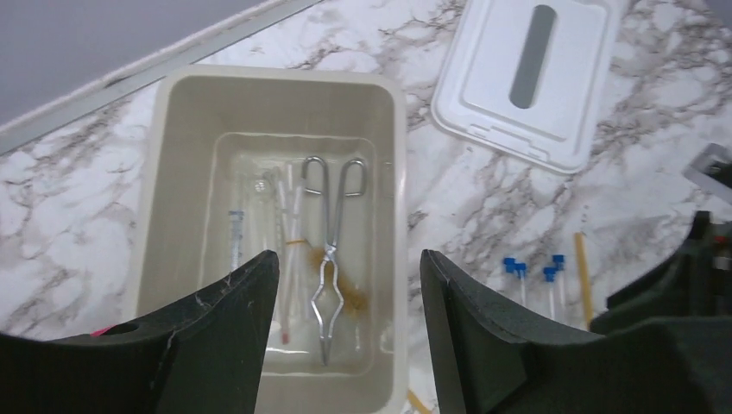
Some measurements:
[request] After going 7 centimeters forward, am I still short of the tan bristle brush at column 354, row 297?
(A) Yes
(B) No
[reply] A
